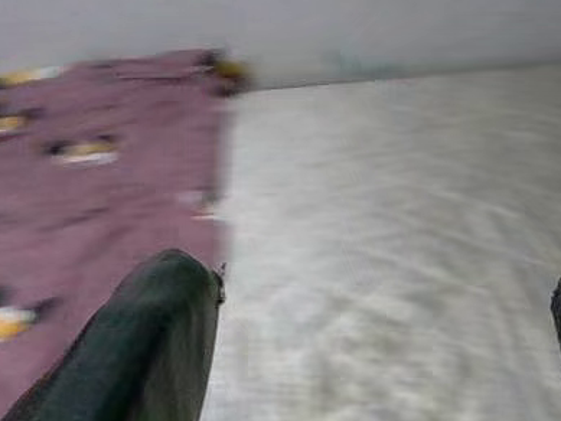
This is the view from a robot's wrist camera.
From this vantage point, how far off is the surface at (319, 330)? Use cm.
Approximately 68.5 centimetres.
Length of the straight line joining the surface at (320, 191) and the surface at (64, 169)? Use cm.
About 46.0 centimetres apart.
Camera distance of the surface at (183, 408)? Use cm.
That's 8.2 centimetres.
Find the distance between the surface at (146, 404) and the camera. Use cm.
Somewhere near 6.7 centimetres.
Which has more distance from the camera: the surface at (268, 339) or the surface at (320, 191)?
The surface at (320, 191) is the more distant one.
